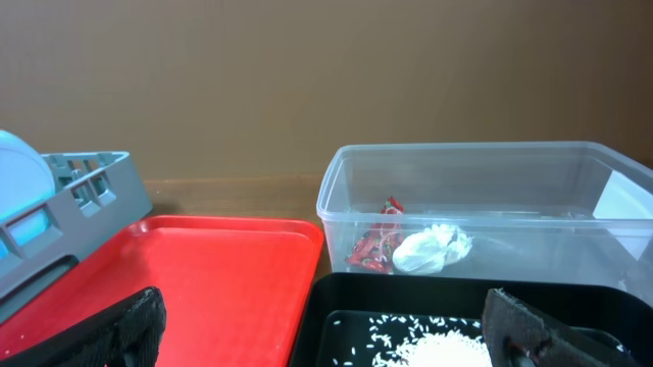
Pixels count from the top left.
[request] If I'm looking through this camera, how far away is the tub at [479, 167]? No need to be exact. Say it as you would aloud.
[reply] forty-two centimetres
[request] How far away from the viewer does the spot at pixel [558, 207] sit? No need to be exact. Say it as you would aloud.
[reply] forty-two centimetres
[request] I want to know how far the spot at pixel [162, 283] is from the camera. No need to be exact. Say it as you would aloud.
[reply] thirty-eight centimetres
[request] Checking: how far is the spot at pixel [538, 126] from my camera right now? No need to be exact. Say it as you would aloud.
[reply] fifty-six centimetres
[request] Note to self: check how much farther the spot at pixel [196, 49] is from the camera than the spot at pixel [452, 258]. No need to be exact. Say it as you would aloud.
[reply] twenty-six centimetres
